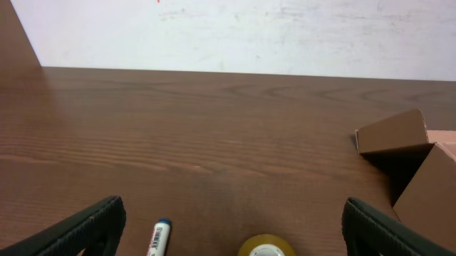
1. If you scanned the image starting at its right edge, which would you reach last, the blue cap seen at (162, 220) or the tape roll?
the blue cap
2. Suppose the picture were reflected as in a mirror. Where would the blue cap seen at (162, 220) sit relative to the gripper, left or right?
right
